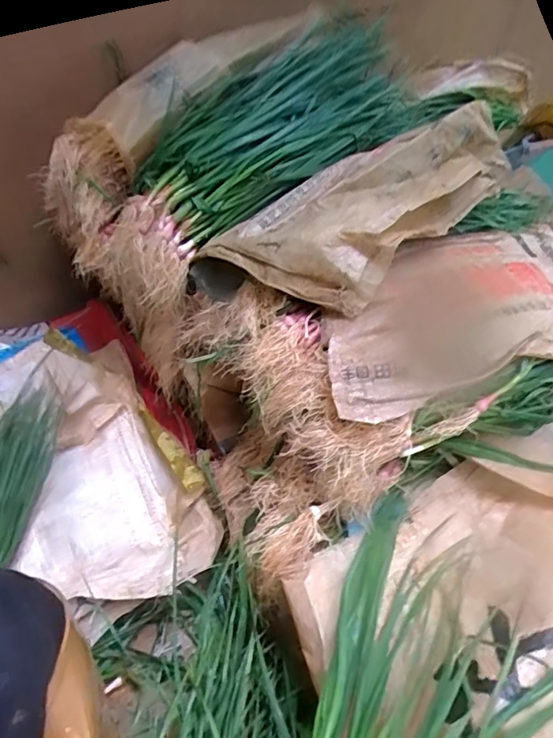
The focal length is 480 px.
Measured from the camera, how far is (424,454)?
2.236ft

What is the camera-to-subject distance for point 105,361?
1.03 metres

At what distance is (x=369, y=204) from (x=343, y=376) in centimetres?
24.8

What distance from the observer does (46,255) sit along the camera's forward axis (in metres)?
0.99

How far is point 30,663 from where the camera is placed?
301 millimetres

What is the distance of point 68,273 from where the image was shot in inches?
41.02

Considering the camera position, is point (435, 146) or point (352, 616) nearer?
point (352, 616)

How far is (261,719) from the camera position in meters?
0.58

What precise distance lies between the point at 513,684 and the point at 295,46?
3.050 feet

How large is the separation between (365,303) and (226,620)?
424mm

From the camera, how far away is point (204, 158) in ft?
2.49

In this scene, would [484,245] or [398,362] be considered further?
[484,245]

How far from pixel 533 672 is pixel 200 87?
2.923ft

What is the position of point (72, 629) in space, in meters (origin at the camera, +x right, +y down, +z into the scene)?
(-0.151, 0.192, 0.356)

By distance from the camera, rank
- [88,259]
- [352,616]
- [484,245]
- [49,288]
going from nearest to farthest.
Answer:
[352,616], [484,245], [88,259], [49,288]

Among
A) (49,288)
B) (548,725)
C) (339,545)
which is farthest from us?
(49,288)

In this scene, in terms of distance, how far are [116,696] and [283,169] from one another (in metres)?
0.81

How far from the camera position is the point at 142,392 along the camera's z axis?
0.99 meters

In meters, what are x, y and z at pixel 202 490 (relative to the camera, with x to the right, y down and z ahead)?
(-0.121, 0.201, 0.797)

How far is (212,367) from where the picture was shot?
2.429ft

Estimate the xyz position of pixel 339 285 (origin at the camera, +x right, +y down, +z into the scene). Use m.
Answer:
(0.079, -0.105, 0.610)

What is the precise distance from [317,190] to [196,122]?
8.57 inches

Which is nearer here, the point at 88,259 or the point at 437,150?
the point at 437,150
